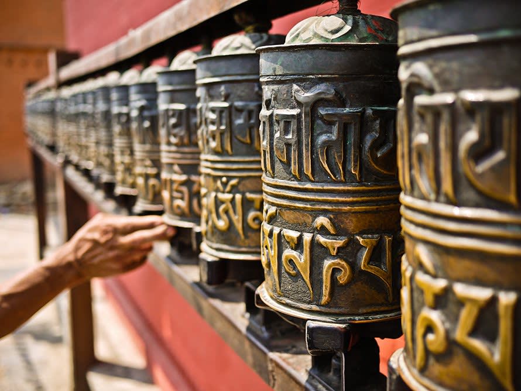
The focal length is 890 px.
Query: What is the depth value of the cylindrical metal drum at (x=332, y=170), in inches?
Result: Around 30.1 in.
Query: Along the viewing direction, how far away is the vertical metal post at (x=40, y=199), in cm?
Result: 461.1 cm.
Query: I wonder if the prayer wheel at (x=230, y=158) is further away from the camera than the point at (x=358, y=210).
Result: yes
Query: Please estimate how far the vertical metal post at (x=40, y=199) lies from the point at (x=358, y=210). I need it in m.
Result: Best guess: 4.034 m.
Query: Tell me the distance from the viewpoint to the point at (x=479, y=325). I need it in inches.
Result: The camera is 24.7 in from the point at (x=479, y=325).
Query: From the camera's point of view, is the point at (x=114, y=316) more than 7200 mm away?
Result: no
